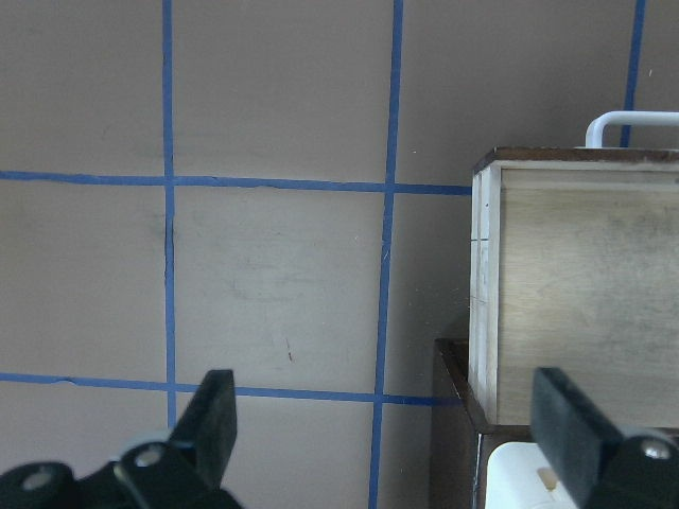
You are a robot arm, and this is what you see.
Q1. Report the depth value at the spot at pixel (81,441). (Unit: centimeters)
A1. Roughly 57.5 centimeters from the viewpoint.

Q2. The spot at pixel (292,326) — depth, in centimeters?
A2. It's 54.8 centimeters away.

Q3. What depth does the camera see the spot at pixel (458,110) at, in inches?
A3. Close to 20.2 inches.

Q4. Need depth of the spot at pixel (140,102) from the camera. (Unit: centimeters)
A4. Estimated at 52.4 centimeters.

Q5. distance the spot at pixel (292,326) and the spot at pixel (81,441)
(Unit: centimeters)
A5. Around 28.6 centimeters, point to point.

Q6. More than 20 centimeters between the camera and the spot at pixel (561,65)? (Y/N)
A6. Y

